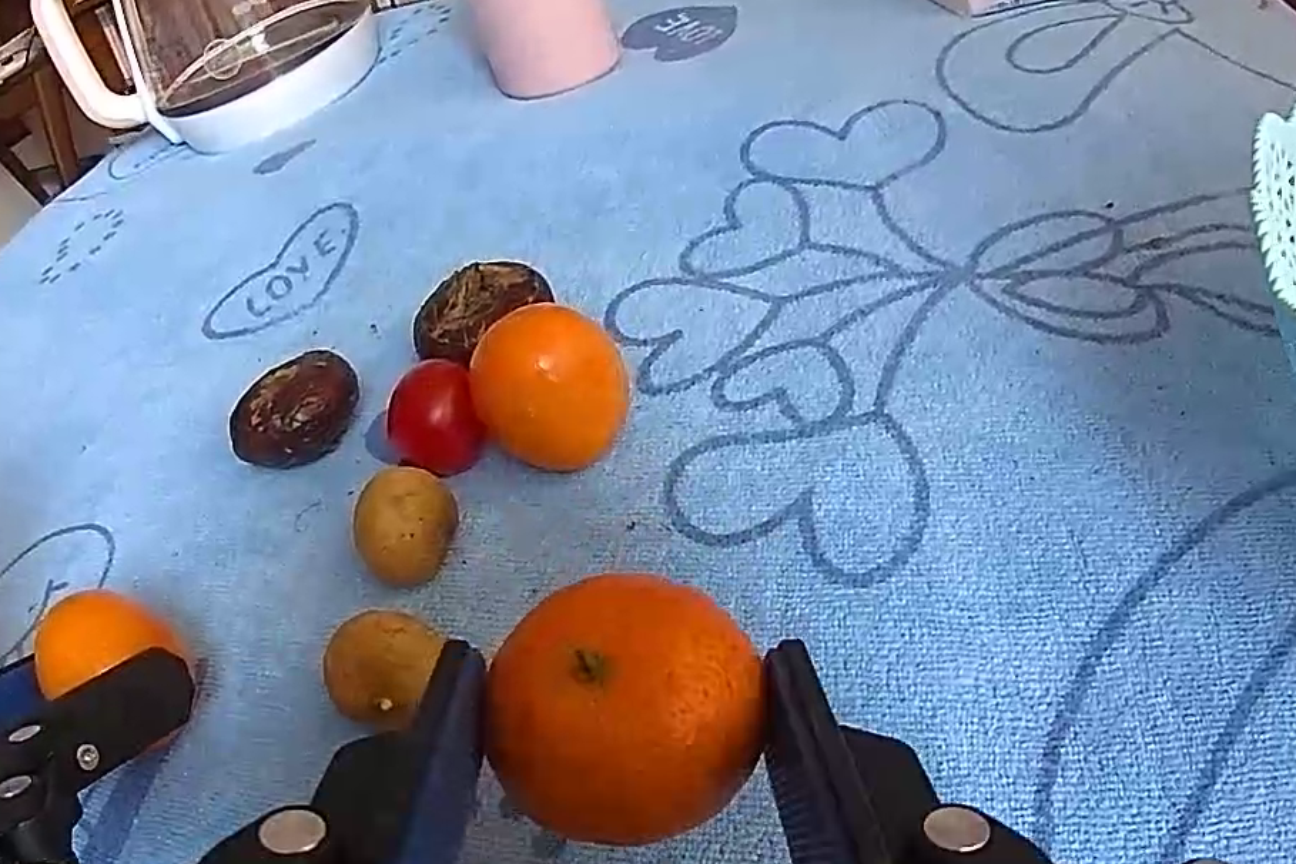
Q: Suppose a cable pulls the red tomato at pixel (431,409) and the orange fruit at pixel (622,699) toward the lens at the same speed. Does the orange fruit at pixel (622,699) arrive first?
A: Yes.
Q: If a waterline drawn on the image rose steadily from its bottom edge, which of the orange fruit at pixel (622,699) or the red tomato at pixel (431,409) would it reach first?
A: The orange fruit.
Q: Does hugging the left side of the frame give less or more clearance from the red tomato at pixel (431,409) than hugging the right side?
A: Less.
